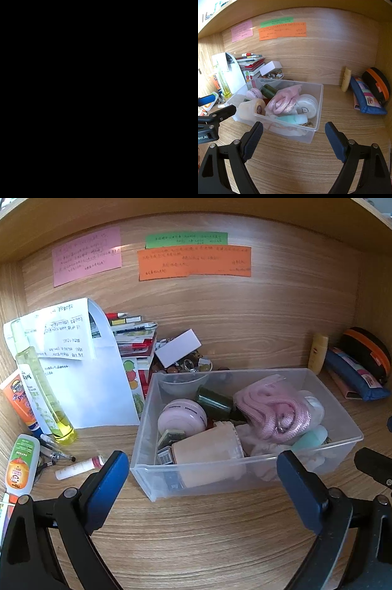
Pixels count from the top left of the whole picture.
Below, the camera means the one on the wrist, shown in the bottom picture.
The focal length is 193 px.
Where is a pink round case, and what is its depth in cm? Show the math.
Location: (182, 415)
Endpoints: (159, 415), (207, 419)
Size in the image = sqrt((207 - 159)^2 + (419 - 415)^2) = 48 px
Actual size ≈ 5.7 cm
Distance from the camera = focal length * actual size / size in the image = 193 * 5.7 / 48 = 22.9 cm
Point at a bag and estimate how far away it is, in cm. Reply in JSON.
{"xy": [274, 413], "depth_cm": 20.6}
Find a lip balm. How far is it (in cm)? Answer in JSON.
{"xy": [77, 468], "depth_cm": 21.5}
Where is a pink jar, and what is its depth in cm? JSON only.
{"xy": [207, 451], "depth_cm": 18.3}
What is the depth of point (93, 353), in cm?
17.2
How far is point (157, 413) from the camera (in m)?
0.260
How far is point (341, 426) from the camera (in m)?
0.205
